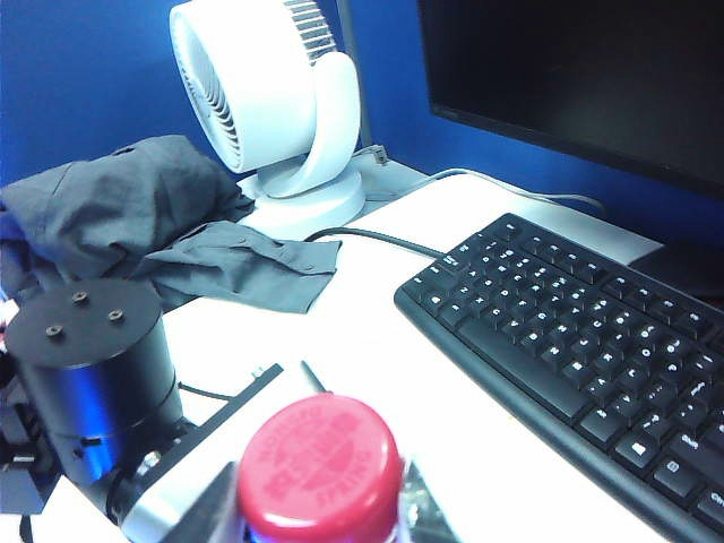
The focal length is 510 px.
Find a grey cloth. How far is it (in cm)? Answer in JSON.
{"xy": [149, 212], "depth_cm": 53.6}
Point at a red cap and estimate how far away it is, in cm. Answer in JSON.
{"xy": [320, 470], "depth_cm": 9.1}
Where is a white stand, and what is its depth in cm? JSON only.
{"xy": [328, 206], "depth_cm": 65.4}
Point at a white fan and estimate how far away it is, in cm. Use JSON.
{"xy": [273, 89], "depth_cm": 55.3}
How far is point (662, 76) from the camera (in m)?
0.292
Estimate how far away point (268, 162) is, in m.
0.630
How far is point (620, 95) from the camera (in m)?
0.318
